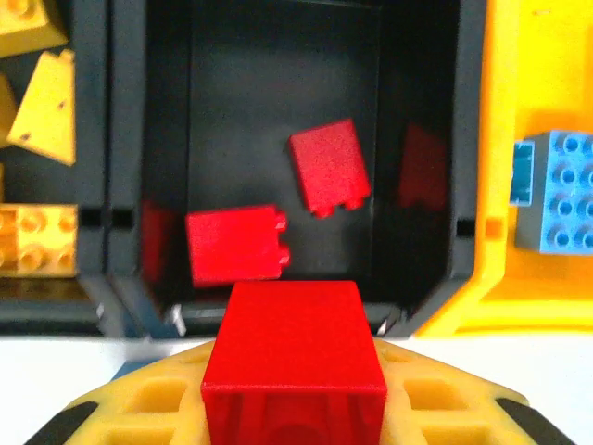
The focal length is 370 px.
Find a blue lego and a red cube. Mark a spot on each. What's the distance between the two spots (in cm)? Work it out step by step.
Blue lego: pixel (557, 224), depth ≈ 18.7 cm
Red cube: pixel (235, 246), depth ≈ 15.8 cm
Gap across the image ≈ 16.3 cm
Depth gap = 18.7 - 15.8 = 2.9 cm
Straight-line distance = √(gap across the image² + depth gap²) = √(16.3² + 2.9²) = 16.6 cm
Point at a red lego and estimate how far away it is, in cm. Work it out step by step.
Position in the image: (293, 377)
Edges: (208, 363), (378, 363)
Span in pixels = 378 - 208 = 170 px
Actual span ≈ 3.0 cm
Distance = focal length × actual span / span in pixels = 370 × 3.0 / 170 = 6.5 cm
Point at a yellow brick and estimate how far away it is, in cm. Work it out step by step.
Position in the image: (42, 130)
Edges: (41, 56), (41, 154)
Span in pixels = 154 - 56 = 98 px
Actual span ≈ 4.0 cm
Distance = focal length × actual span / span in pixels = 370 × 4.0 / 98 = 15.1 cm
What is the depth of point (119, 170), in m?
0.109
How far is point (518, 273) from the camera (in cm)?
20.5
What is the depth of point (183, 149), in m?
0.173
